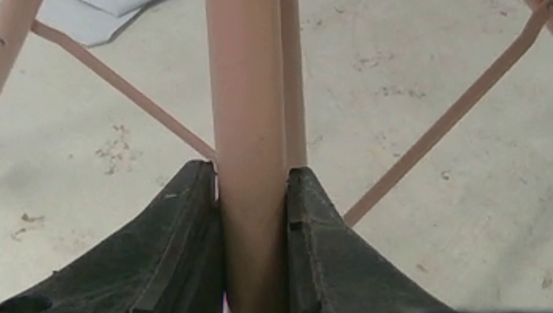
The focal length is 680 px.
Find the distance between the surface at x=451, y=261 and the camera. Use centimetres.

37.8

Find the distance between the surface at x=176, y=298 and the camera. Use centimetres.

8.2

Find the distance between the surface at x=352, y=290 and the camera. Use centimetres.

8.2

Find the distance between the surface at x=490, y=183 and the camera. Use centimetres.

40.4

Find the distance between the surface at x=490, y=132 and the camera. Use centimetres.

42.4

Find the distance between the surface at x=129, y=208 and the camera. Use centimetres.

41.0

